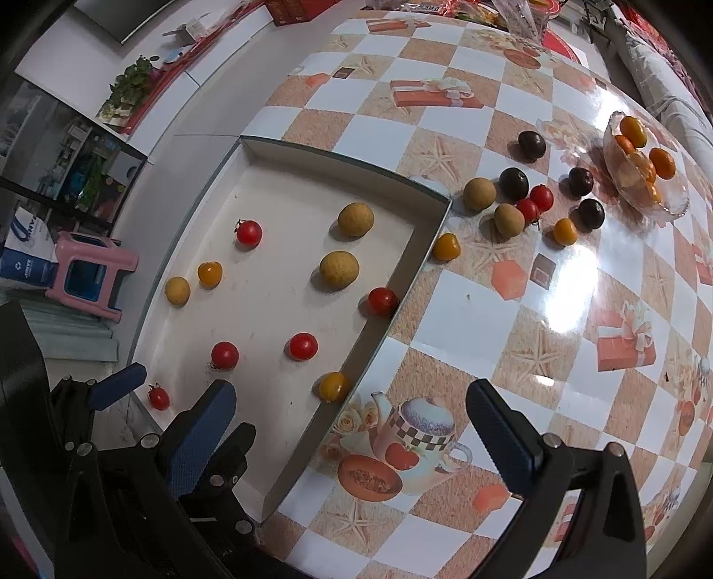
depth at the spot at 408,229 - 8.0 inches.
farther item, the spot at 243,434 vs the spot at 265,391 - The spot at 265,391.
the checkered tablecloth at pixel 468,307 distance to camera - 7.4 inches.
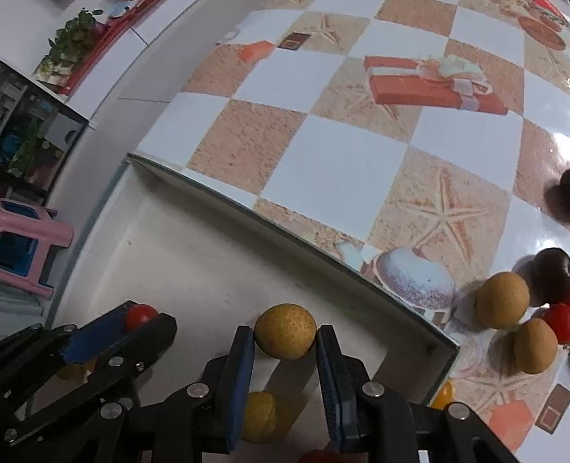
depth at the spot at 138,309 - 5.6 inches.
farther item, the tan round fruit at pixel 285,330 vs the checkered tablecloth at pixel 337,167 - The checkered tablecloth.
the yellow fruit at pixel 260,417 distance to camera - 4.1 inches.
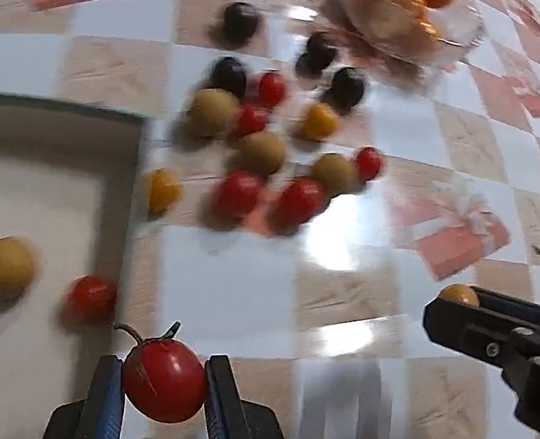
depth at the red cherry tomato at pixel 164,388 - 4.1 inches.
farther item, the spot at 63,20 vs the tan round fruit at pixel 7,264 - The spot at 63,20.
the spot at 401,176 distance to camera - 11.1 inches.
